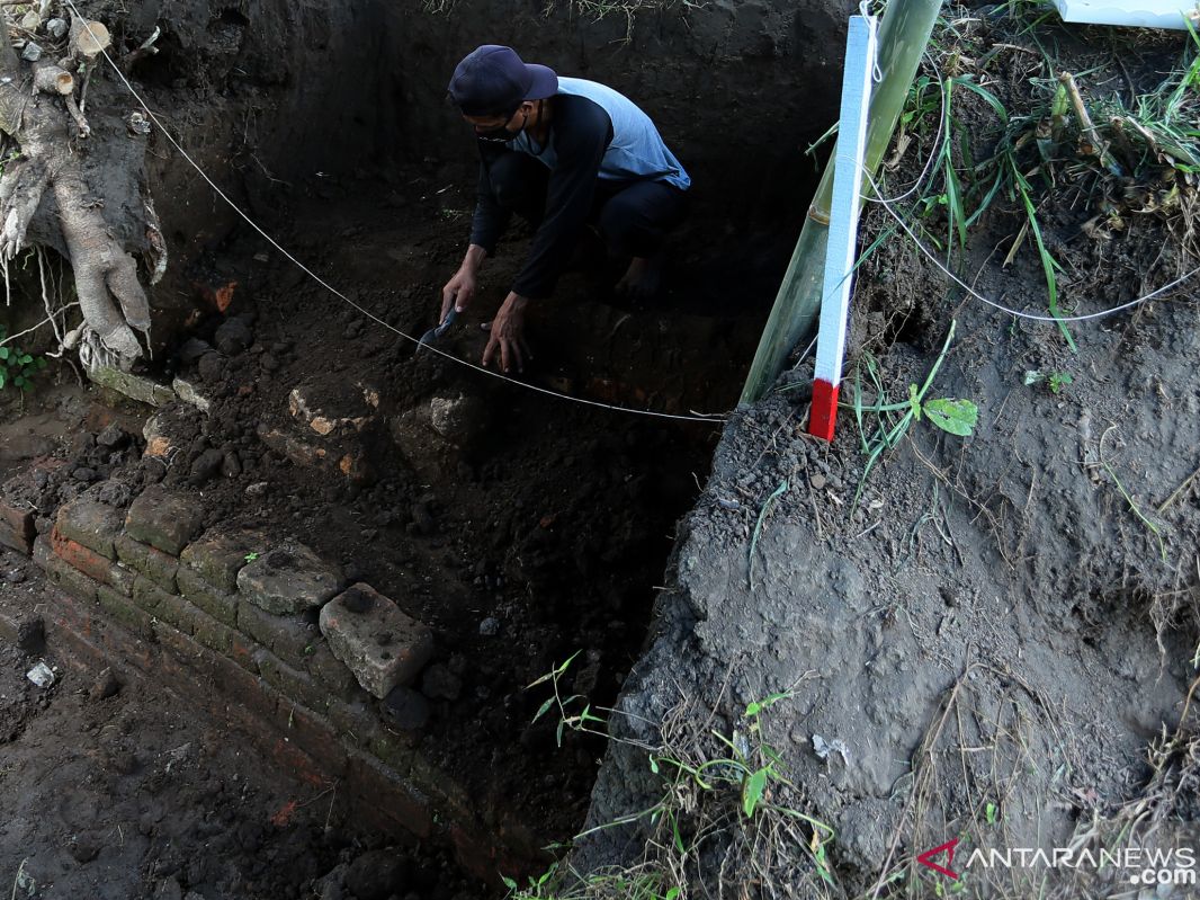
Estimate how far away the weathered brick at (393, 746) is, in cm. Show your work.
Edge pixels: (369, 733), (412, 760)
Physical span ≈ 15.3 cm
Apparent span = sqrt((412 - 369)^2 + (760 - 733)^2) = 51 px
Focal length ≈ 860 px
Distance from the camera = focal length * physical span / apparent span = 860 * 15.3 / 51 = 258.0 cm
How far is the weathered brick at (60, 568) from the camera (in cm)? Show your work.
Edge pixels: (34, 543), (96, 603)
Physical span ≈ 32.8 cm
Apparent span = sqrt((96 - 34)^2 + (603 - 543)^2) = 86 px
Distance from the camera = focal length * physical span / apparent span = 860 * 32.8 / 86 = 328.0 cm
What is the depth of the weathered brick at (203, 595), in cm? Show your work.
Edge pixels: (176, 578), (236, 613)
Physical span ≈ 23.7 cm
Apparent span = sqrt((236 - 176)^2 + (613 - 578)^2) = 69 px
Distance from the camera = focal length * physical span / apparent span = 860 * 23.7 / 69 = 295.4 cm
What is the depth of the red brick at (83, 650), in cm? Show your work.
Edge pixels: (46, 633), (115, 667)
Physical span ≈ 29.1 cm
Apparent span = sqrt((115 - 46)^2 + (667 - 633)^2) = 77 px
Distance from the camera = focal length * physical span / apparent span = 860 * 29.1 / 77 = 325.0 cm
